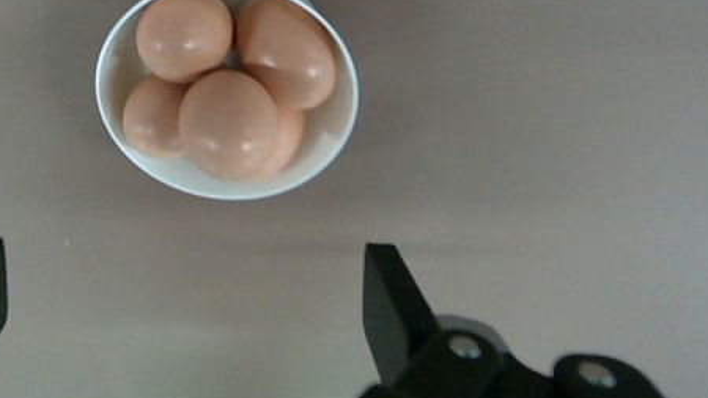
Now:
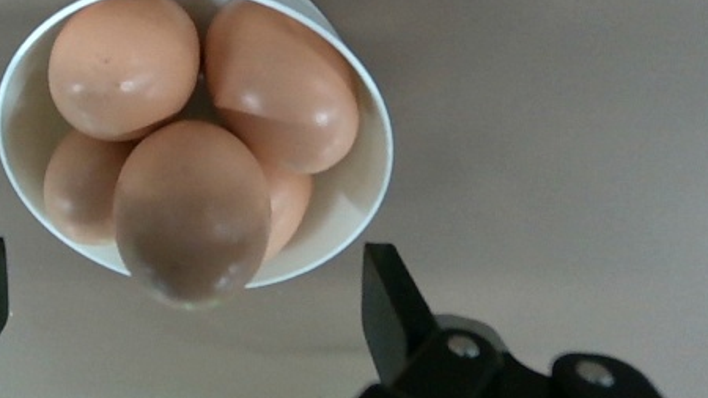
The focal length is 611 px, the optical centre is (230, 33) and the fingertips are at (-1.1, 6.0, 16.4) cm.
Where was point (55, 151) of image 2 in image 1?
[132, 94]
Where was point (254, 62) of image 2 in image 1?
[269, 33]
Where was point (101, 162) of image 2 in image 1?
[167, 97]
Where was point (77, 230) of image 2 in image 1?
[146, 145]
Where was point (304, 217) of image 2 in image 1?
[298, 146]
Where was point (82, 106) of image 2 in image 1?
[161, 56]
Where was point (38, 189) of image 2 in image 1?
[118, 120]
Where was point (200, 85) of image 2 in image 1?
[232, 48]
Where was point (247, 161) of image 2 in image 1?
[264, 94]
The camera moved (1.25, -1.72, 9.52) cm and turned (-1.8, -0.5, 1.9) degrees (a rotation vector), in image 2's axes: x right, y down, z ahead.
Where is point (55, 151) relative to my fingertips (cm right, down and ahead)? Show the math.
In image 1: (132, 94)
Lens distortion: small
Corrected for the turn = (132, 94) rotated by (1.8, 0.5, -1.9) degrees = (139, 78)
Disparity in x = 139 − 55 = 84 px
Pixels from centre = 139 − 230 = -91 px
Depth = (focal length × move right − pixels from centre × move ahead) / disparity = (611 × 1.25 − (-91) × 9.52) / 84 = (763.75 − (-866.32)) / 84 = 1630.07 / 84 = 19.4 cm
Right of the camera = (x − centre x) × depth / focal length = (55 − 230) × 19.4 / 611 = -5.6 cm
Down from the camera = (y − centre y) × depth / focal length = (151 − 33) × 19.4 / 611 = 3.7 cm
From the fingertips = (right, down, depth) − fingertips = (-5.6, 3.7, 19.4) − (-1.1, 6.0, 16.4) = (-4.5, -2.3, 3.0) cm
Between the fingers? no
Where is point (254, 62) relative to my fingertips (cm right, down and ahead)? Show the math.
In image 1: (269, 33)
Lens distortion: small
Corrected for the turn = (269, 33) rotated by (1.8, 0.5, -1.9) degrees = (274, 12)
Disparity in y = 12 − 62 = -50 px
Pixels from centre = 12 − 33 = -21 px
Depth = (focal length × move down − pixels from centre × move ahead) / disparity = (611 × (-1.72) − (-21) × 9.52) / (-50) = (-1050.92 − (-199.92)) / (-50) = -851 / (-50) = 17.0 cm
Right of the camera = (x − centre x) × depth / focal length = (254 − 230) × 17.0 / 611 = 0.7 cm
Down from the camera = (y − centre y) × depth / focal length = (62 − 33) × 17.0 / 611 = 0.8 cm
From the fingertips = (right, down, depth) − fingertips = (0.7, 0.8, 17.0) − (-1.1, 6.0, 16.4) = (1.8, -5.2, 0.6) cm
Between the fingers? no
